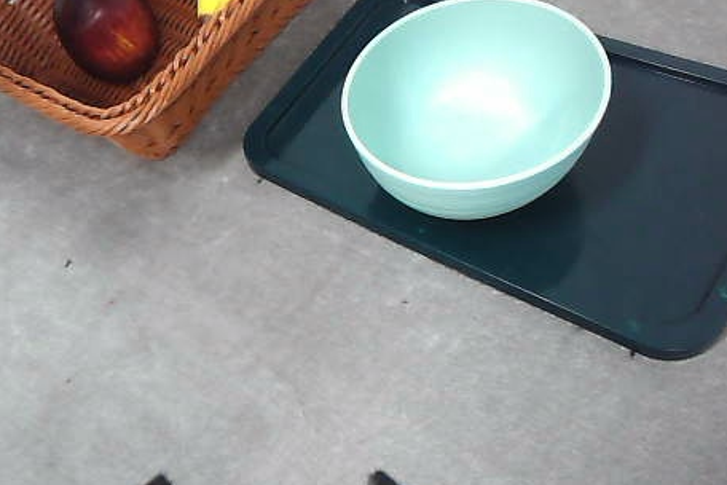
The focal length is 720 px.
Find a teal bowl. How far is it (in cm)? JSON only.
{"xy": [474, 102], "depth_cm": 39.3}
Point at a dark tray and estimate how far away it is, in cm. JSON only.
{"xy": [641, 248], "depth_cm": 33.7}
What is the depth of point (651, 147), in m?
0.362
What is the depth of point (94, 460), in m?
0.357
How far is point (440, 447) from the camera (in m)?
0.320
